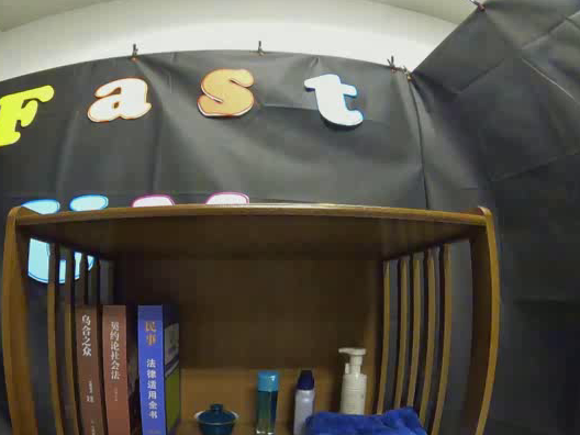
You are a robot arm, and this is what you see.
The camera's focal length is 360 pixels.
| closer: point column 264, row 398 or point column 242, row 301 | Point column 264, row 398. |
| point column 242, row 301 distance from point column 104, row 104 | 88.7 cm. |
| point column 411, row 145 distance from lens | 115.6 cm. |
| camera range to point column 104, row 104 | 103.4 cm. |
